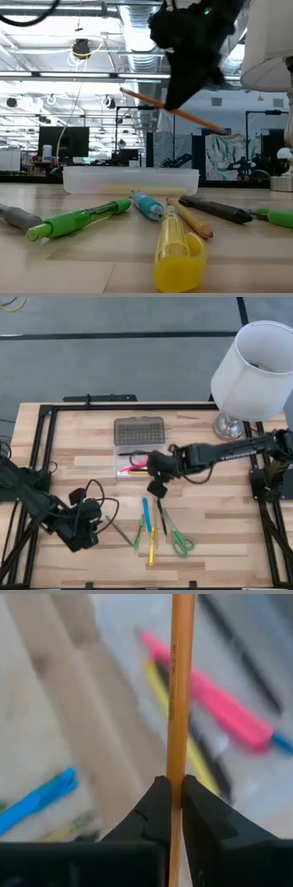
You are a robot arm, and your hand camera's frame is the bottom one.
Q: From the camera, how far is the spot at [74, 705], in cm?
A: 24.8 cm
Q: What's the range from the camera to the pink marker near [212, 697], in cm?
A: 23.4 cm
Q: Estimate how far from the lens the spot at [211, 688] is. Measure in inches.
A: 9.3 in
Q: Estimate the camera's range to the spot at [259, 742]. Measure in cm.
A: 22.6 cm
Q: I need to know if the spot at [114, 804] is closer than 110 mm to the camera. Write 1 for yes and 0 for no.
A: 0
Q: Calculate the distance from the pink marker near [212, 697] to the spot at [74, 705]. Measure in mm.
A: 127 mm
